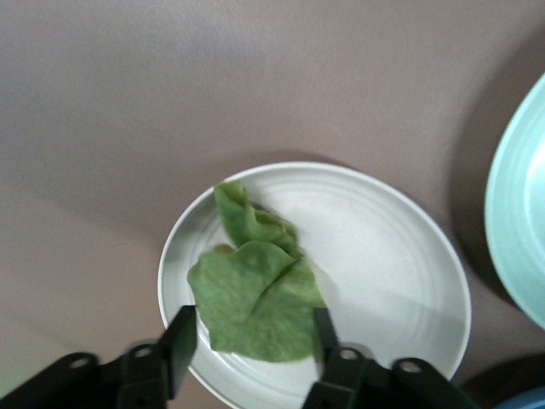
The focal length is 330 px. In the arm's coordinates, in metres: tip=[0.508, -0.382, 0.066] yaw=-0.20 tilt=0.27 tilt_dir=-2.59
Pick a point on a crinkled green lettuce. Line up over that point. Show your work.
Crinkled green lettuce: pixel (256, 293)
Where the gripper would land: (273, 285)
Error right in the image ≈ -0.012 m
Error up in the image ≈ -0.007 m
Image right, in the arm's axes = (cos(yaw), sin(yaw)) = (cos(-0.20), sin(-0.20)) = (0.980, -0.199)
Image up, in the arm's axes = (-sin(yaw), cos(yaw)) = (0.199, 0.980)
Move = error right × image right + error up × image up = -0.012 × (0.980, -0.199) + (-0.007) × (0.199, 0.980) = (-0.013, -0.004) m
New position = tip + move = (0.508, -0.382) + (-0.013, -0.004) = (0.495, -0.386) m
Distance to move = √((-0.013)² + (-0.004)²) = 0.014 m
Lined up before moving (within 0.02 m)? 0.014 < 0.02, so yes
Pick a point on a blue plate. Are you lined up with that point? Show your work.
Blue plate: pixel (515, 187)
Where the gripper would land: (273, 285)
Error right in the image ≈ 0.128 m
Error up in the image ≈ 0.066 m
Image right, in the arm's axes = (cos(yaw), sin(yaw)) = (cos(-0.20), sin(-0.20)) = (0.980, -0.199)
Image up, in the arm's axes = (-sin(yaw), cos(yaw)) = (0.199, 0.980)
Move = error right × image right + error up × image up = 0.128 × (0.980, -0.199) + 0.066 × (0.199, 0.980) = (0.139, 0.039) m
New position = tip + move = (0.508, -0.382) + (0.139, 0.039) = (0.647, -0.343) m
Distance to move = √(0.139² + 0.039²) = 0.144 m
Lined up (within 0.02 m)? 0.144 ≥ 0.02, so no
